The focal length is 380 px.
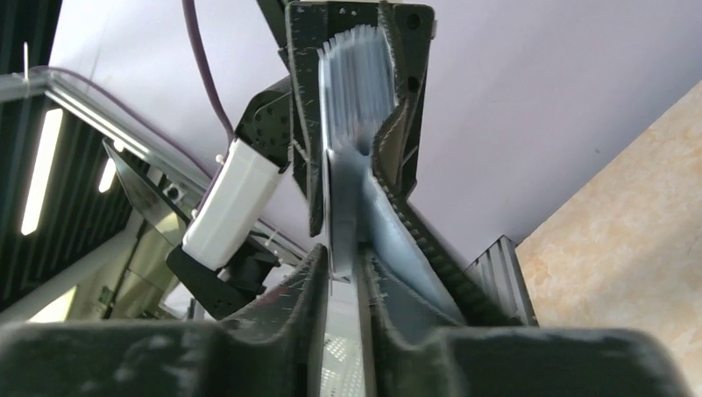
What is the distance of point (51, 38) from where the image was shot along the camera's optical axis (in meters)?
2.054

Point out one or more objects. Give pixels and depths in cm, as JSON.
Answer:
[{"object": "pleats", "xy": [358, 72], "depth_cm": 13.9}]

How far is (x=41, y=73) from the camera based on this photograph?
0.744 m

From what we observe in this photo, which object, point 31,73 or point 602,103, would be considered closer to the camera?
point 602,103

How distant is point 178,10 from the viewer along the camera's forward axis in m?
0.661

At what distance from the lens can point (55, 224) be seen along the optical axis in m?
3.251

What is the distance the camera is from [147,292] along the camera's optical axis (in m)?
4.322

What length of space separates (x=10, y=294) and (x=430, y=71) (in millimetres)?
4208

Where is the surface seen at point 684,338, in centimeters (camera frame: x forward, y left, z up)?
(32.5, -29.1, -12.2)

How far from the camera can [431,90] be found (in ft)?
2.075

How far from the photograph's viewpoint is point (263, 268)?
1.574ft

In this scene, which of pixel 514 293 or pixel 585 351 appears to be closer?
pixel 585 351

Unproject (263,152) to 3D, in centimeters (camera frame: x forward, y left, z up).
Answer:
(35.5, 8.2, 4.3)

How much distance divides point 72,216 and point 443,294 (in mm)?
4190

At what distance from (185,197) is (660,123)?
32.88 inches

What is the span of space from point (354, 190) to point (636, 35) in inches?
24.24

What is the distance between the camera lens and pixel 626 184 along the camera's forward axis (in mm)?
502

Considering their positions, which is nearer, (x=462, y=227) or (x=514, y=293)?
(x=514, y=293)
